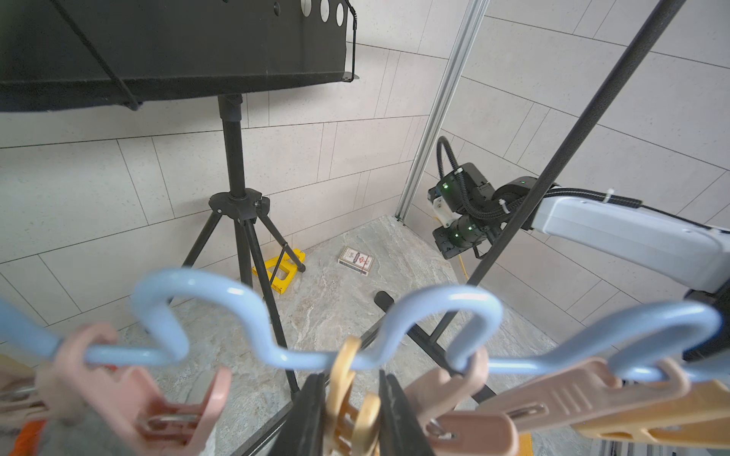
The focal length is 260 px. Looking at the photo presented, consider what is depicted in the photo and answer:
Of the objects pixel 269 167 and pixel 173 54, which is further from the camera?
pixel 269 167

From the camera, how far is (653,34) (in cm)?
21.9

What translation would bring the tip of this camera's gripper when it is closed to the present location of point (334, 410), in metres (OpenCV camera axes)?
(-0.007, 0.001, -0.014)

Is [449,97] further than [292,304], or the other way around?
[449,97]

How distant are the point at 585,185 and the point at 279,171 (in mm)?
705

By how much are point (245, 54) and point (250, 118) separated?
0.22 meters

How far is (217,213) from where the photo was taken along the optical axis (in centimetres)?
35.9

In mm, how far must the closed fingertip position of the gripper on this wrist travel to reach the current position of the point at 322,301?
520

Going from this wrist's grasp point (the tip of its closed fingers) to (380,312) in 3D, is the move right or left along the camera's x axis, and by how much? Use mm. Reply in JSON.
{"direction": "right", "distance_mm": 61}

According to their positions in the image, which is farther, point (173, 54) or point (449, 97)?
point (449, 97)

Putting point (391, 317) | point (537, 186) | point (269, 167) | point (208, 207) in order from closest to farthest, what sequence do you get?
1. point (391, 317)
2. point (537, 186)
3. point (208, 207)
4. point (269, 167)

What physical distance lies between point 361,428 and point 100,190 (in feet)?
1.55

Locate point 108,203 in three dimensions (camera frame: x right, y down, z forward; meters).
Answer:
(-0.362, -0.050, 0.374)

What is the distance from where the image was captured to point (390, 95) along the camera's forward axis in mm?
624

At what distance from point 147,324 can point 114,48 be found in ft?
0.61

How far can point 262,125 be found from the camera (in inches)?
17.94

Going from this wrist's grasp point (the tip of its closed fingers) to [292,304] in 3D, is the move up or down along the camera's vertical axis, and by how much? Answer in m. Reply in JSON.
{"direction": "down", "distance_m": 0.090}

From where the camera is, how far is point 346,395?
8.7 centimetres

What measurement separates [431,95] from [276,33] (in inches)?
23.33

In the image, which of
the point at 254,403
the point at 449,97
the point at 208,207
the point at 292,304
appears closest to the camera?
the point at 254,403

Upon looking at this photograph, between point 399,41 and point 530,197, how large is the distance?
0.44 m

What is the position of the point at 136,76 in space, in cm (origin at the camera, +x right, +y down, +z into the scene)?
(-14.8, -10.4, 17.2)

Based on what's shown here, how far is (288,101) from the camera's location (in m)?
0.46

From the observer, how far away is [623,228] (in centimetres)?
32.1

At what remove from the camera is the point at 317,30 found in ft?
1.04

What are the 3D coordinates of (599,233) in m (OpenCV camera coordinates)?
(0.327, -0.007, 0.339)

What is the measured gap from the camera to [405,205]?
37.93 inches
